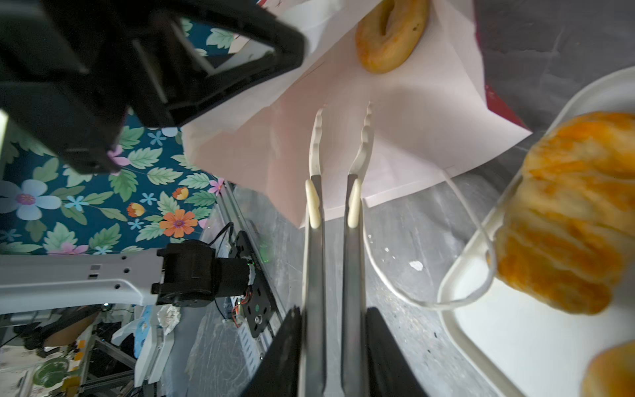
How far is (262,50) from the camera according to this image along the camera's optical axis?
118 millimetres

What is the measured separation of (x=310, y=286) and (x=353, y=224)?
2.8 centimetres

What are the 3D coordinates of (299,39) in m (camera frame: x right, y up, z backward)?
(-0.017, 0.072, -0.113)

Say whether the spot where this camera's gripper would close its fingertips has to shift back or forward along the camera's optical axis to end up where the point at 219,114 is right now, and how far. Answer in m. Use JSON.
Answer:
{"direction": "forward", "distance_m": 0.041}

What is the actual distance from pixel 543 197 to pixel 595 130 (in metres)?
0.043

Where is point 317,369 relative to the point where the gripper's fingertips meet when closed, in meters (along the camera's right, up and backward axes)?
(-0.004, -0.001, 0.026)

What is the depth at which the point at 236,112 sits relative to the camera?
140 millimetres

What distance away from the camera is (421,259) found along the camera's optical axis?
0.223 m

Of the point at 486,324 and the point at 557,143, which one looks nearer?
the point at 557,143

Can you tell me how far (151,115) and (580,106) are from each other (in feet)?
0.903

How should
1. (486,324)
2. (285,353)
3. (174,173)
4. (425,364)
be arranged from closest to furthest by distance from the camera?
(285,353), (486,324), (425,364), (174,173)

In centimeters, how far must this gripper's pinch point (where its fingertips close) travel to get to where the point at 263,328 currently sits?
33.5

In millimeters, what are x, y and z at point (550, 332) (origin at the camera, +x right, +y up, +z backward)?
(148, -90, -151)

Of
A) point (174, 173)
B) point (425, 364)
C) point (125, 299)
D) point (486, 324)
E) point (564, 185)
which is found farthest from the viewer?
point (174, 173)

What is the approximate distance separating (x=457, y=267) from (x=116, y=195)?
2.364 ft

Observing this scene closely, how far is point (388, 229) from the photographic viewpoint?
0.255 m

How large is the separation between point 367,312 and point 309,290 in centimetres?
2.1

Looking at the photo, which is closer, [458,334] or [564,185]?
[564,185]

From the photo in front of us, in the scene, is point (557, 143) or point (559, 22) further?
point (559, 22)

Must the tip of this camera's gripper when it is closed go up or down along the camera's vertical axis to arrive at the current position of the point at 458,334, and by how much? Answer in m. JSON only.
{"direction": "down", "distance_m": 0.062}

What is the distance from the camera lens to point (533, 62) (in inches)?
7.59

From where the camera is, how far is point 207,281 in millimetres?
345

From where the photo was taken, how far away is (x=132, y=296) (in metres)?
0.290

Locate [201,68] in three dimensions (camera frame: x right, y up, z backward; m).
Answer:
(-0.070, 0.061, -0.118)

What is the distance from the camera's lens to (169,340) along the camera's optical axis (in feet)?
2.071

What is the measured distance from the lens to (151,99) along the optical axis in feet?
0.334

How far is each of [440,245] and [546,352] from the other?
9.3 cm
